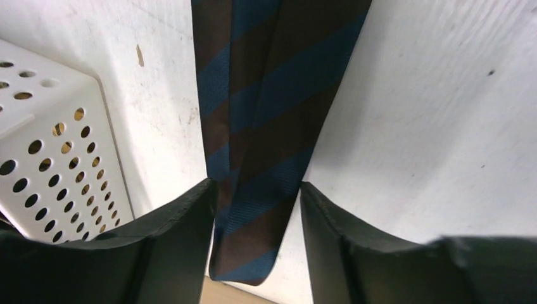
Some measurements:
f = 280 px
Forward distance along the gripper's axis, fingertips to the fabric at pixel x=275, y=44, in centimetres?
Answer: Roughly 2.7 cm.
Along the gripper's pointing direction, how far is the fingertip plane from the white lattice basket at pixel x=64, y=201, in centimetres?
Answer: Estimated 0.6 cm.
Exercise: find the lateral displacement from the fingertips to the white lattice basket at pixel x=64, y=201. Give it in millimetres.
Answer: Close to 128 mm to the left.
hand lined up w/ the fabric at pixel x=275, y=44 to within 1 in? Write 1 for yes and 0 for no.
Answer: 0
